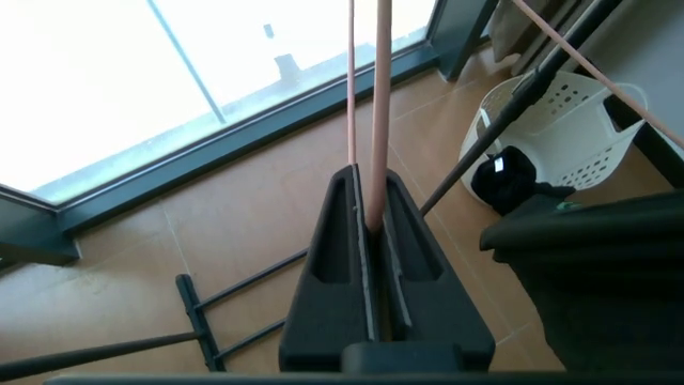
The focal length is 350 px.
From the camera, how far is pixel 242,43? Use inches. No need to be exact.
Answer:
About 43 in.
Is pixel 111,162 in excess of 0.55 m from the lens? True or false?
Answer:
true
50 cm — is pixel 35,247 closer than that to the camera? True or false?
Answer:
false
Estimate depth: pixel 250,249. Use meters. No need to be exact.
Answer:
I'd estimate 1.19 m.
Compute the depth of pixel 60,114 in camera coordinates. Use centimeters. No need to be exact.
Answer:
The depth is 101 cm.
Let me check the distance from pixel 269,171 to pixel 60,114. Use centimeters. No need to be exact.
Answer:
Roughly 64 cm in a straight line.
